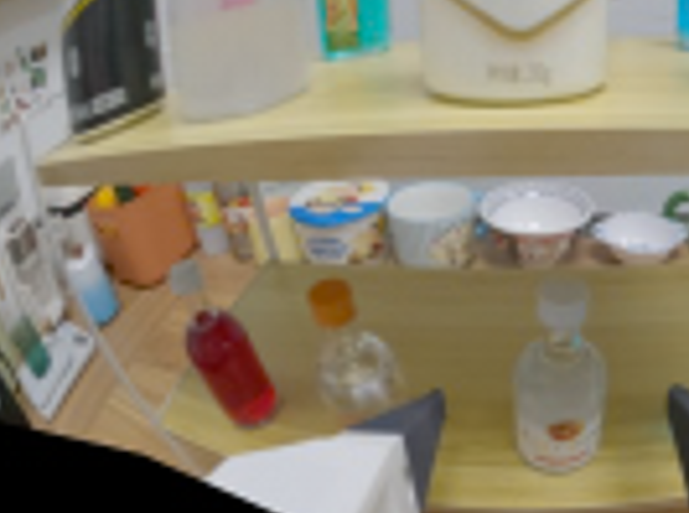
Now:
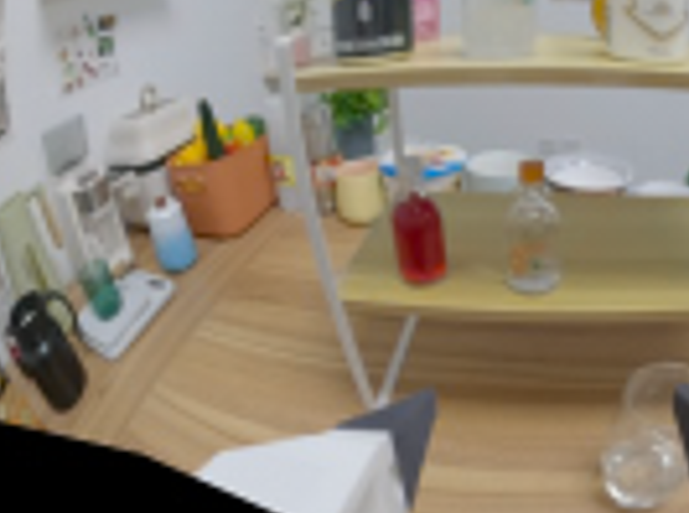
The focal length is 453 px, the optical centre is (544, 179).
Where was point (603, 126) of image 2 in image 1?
hidden
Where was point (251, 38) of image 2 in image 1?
hidden
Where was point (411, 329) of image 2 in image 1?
hidden
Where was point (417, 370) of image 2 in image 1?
hidden
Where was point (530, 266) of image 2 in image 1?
hidden
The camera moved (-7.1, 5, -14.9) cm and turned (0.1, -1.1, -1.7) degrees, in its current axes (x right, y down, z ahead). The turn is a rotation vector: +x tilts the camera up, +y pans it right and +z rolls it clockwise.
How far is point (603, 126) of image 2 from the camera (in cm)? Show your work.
In image 1: hidden, so can't triangulate
Estimated depth ≈ 217.5 cm
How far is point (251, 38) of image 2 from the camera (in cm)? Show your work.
In image 1: hidden, so can't triangulate
Estimated depth ≈ 115.8 cm
